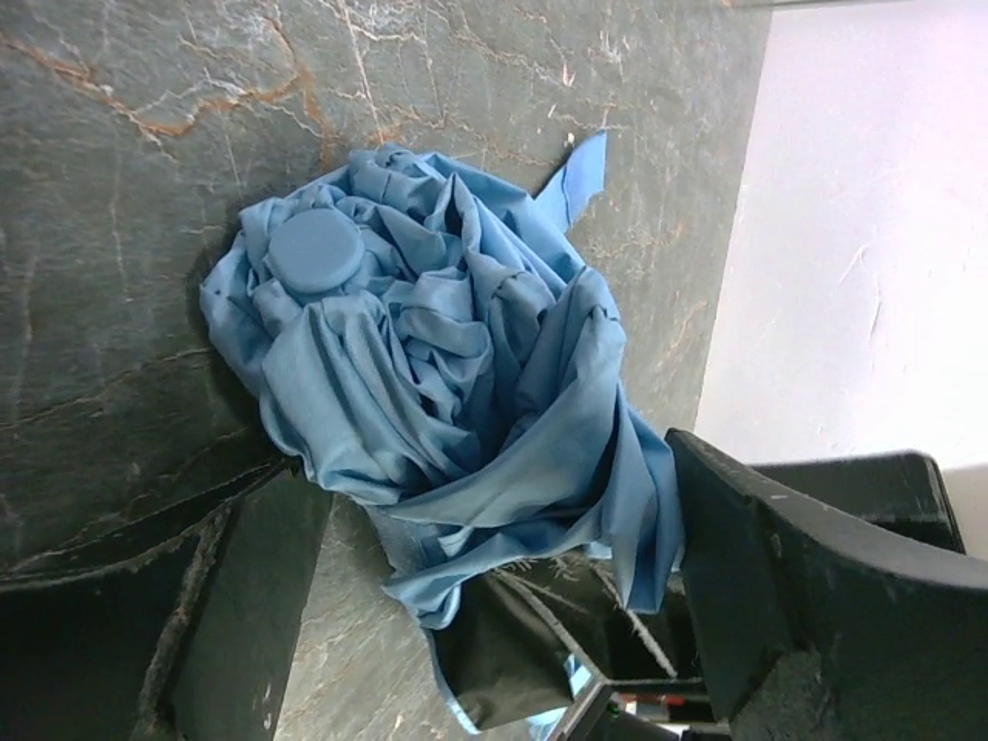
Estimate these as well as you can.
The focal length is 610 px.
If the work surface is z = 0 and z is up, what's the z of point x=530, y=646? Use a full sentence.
Point x=530, y=646 is 0.049 m above the work surface.
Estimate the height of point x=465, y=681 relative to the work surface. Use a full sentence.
Measured up from the work surface, point x=465, y=681 is at 0.036 m.
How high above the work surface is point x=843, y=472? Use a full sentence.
Relative to the work surface, the height of point x=843, y=472 is 0.118 m.
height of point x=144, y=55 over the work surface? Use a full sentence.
Point x=144, y=55 is 0.000 m above the work surface.
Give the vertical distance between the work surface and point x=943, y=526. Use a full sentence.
Measured up from the work surface, point x=943, y=526 is at 0.142 m.
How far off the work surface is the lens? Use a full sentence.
The camera is 0.104 m above the work surface.
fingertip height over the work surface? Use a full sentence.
The fingertips are 0.040 m off the work surface.
